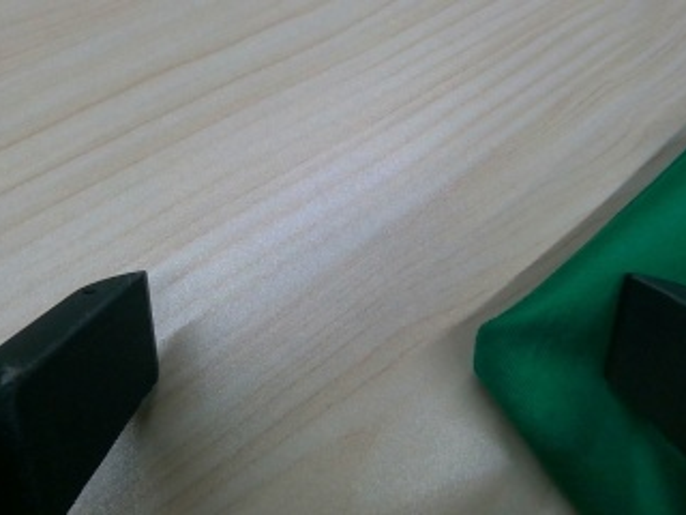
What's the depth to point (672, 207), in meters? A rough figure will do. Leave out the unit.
0.10

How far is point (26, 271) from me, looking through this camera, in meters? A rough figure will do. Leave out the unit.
0.10

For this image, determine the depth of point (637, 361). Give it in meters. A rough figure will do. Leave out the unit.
0.08

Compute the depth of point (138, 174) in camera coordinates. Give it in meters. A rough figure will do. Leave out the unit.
0.12

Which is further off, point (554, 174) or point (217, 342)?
point (554, 174)

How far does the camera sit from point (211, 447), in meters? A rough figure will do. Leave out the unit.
0.09

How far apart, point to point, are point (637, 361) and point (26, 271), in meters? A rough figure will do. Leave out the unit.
0.13

